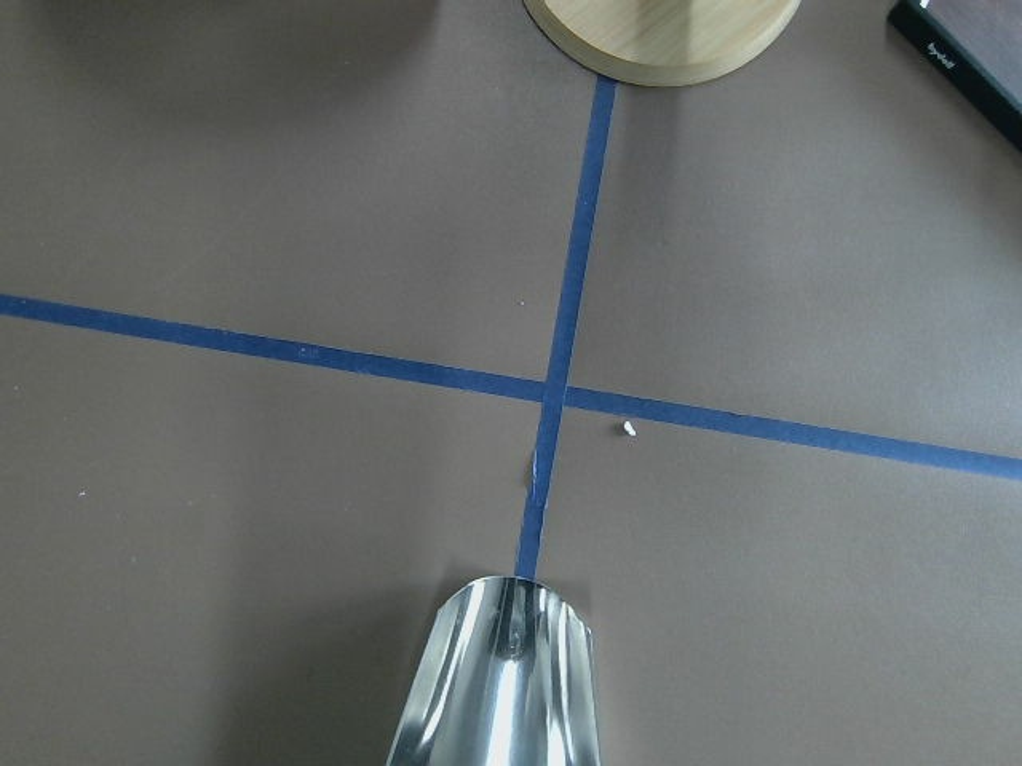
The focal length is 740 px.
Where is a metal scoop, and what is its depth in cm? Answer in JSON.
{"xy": [502, 694], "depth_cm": 32.9}
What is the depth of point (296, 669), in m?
0.349
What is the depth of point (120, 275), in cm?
35.6
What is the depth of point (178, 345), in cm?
35.5
